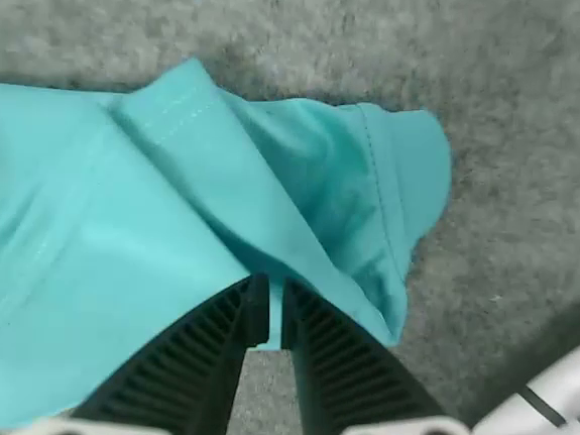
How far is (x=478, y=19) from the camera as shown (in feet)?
0.58

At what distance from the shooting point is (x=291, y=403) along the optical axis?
19.7 centimetres

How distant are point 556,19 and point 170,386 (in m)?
0.19

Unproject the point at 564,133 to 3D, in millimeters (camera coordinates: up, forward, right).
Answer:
(34, 183, 112)

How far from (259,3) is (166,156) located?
0.07 metres

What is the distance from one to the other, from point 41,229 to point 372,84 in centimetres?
13.3

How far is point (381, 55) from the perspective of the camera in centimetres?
17.7

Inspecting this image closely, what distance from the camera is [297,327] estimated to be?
111 mm

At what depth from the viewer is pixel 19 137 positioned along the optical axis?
0.524ft

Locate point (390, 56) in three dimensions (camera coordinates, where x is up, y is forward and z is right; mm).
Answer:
(63, 177, 39)

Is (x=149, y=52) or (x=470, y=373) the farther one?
(x=470, y=373)

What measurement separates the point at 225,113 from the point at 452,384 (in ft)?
0.49

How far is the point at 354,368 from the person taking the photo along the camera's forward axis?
0.09 m

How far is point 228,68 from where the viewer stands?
0.578 ft

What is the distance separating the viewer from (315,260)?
0.486 feet

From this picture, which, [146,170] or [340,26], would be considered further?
[340,26]

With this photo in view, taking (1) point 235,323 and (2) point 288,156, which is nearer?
(1) point 235,323

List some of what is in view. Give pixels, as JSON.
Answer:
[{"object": "shirt", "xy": [120, 235]}]
